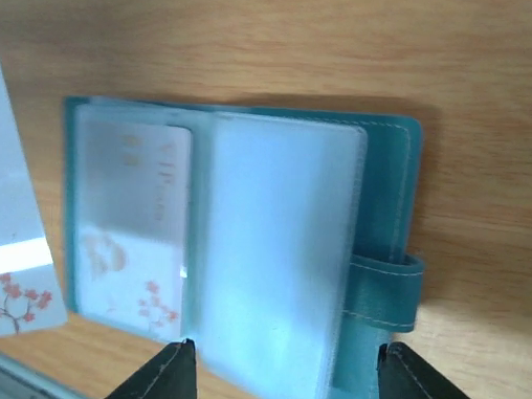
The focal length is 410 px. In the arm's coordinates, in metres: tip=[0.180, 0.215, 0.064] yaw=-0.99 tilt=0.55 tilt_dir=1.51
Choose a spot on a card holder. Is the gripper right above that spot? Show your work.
Card holder: pixel (302, 281)
Going straight down, the gripper lands at: (333, 319)
Offset right in the image ≈ -0.010 m
Offset up in the image ≈ 0.010 m
Image right, in the arm's axes = (cos(yaw), sin(yaw)) = (cos(-0.99), sin(-0.99)) = (0.549, -0.836)
Image up, in the arm's axes = (-sin(yaw), cos(yaw)) = (0.836, 0.549)
Move = offset right * image right + offset up * image up = -0.010 * (0.549, -0.836) + 0.010 * (0.836, 0.549) = (0.003, 0.014) m
Goal = tip + move = (0.180, 0.215) + (0.003, 0.014) = (0.183, 0.229) m
Length of the move = sqrt(0.003^2 + 0.014^2) = 0.014 m
Lined up (within 0.02 m)? 0.014 < 0.02, so yes
